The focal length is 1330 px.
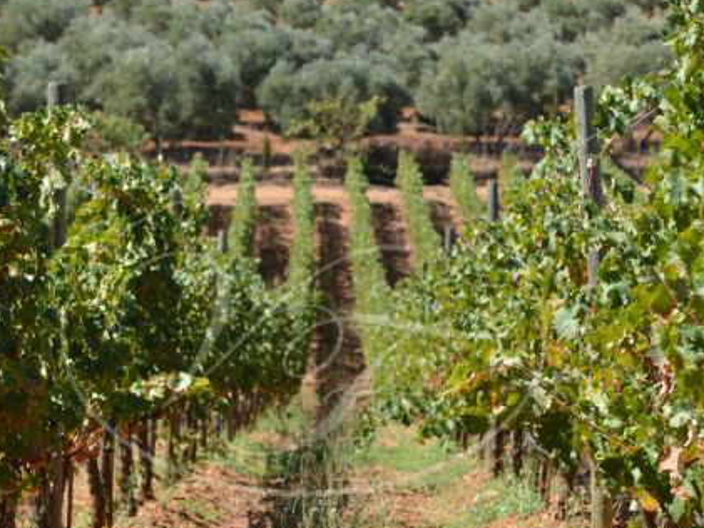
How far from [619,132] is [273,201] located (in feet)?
137

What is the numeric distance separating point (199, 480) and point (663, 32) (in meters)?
11.8

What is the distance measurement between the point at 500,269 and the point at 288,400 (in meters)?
19.6

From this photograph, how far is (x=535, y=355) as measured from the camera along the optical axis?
362 inches

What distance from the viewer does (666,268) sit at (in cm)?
461

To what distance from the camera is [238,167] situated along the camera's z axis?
5529cm

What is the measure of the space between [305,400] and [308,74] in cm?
3128

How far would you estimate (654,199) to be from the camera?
224 inches

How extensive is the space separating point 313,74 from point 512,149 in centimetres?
1013

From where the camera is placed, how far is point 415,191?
47.3 meters

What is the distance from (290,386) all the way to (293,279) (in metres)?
6.62

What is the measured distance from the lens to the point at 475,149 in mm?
60488

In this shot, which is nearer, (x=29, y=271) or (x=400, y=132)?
(x=29, y=271)

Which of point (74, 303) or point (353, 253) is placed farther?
point (353, 253)

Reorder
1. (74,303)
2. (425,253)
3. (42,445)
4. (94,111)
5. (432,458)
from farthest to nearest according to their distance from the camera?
(94,111), (425,253), (432,458), (74,303), (42,445)

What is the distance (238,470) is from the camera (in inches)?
726

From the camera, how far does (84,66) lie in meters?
61.5

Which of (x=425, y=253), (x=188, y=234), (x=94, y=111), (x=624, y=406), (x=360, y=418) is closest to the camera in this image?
(x=624, y=406)

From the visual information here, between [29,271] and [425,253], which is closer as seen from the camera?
[29,271]

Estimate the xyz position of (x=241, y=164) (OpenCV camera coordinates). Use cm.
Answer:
(-454, -407, 5456)

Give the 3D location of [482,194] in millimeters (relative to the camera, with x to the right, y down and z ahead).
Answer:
(4592, -2435, 47236)

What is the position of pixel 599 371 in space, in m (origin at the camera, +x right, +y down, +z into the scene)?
(1.25, 0.55, 6.72)

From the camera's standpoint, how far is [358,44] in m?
74.1
